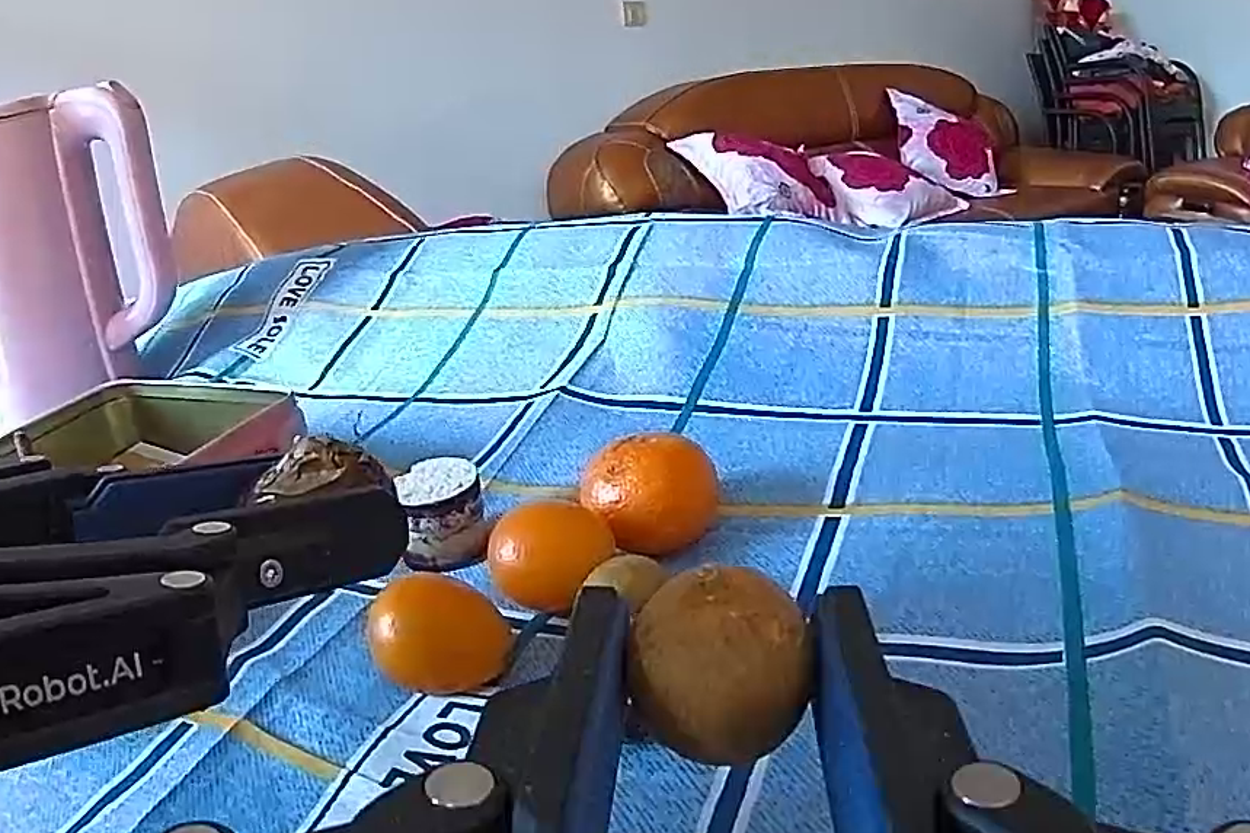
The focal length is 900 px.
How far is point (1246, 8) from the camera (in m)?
3.291
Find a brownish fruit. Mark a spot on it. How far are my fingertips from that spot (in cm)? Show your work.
Where the fingertips would meet: at (718, 627), depth ≈ 12.9 cm
Brownish fruit: at (723, 661), depth ≈ 10.5 cm
Forward = object depth − fingertip depth = 10.5 − 12.9 = -2.4 cm
Right of the fingertips ≈ 0.0 cm
Down from the fingertips ≈ -0.2 cm
Distance = √(forward² + right² + down²) = √((-2.4)² + 0.0² + (-0.2)²) = 2.4 cm
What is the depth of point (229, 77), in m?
2.080
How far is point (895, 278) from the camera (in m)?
0.442
